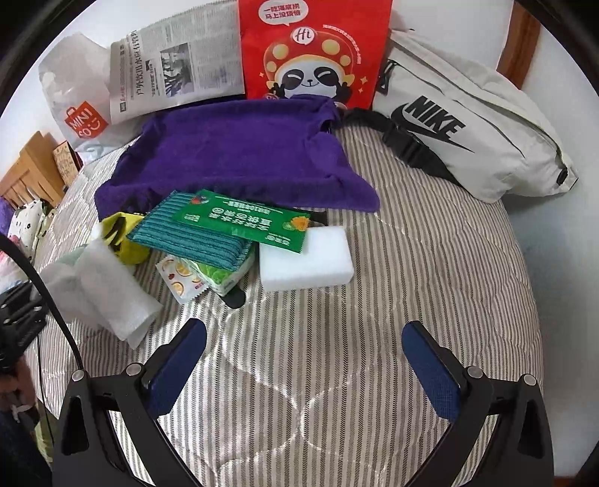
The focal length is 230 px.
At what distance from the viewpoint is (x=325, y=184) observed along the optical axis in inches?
9.23

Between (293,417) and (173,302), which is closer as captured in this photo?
(293,417)

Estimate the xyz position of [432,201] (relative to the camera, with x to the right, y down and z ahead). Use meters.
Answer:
(0.176, -0.073, 0.274)

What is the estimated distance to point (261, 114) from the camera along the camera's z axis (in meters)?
0.336

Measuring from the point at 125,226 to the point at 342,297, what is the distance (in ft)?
0.906

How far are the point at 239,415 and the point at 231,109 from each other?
436mm

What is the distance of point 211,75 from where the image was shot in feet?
0.937

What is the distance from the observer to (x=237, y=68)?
0.283 meters

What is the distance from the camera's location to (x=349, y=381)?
0.175m

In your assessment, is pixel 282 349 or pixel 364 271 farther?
pixel 364 271

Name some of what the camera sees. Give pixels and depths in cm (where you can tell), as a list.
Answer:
- teal ribbed cloth [187,235]: 18.0 cm
- red panda bag [314,52]
- white Nike waist bag [467,124]: 22.0 cm
- white sponge block [310,258]: 19.7 cm
- purple towel [232,157]: 29.5 cm

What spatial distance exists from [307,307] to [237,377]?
0.299ft

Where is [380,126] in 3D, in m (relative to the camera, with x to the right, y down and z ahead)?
(0.133, -0.222, 0.340)

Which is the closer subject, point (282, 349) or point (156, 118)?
point (282, 349)

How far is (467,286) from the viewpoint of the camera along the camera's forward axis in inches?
8.54

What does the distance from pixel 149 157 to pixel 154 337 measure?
0.985 ft

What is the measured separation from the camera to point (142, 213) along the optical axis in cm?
24.0

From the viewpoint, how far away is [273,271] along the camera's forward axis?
192 mm
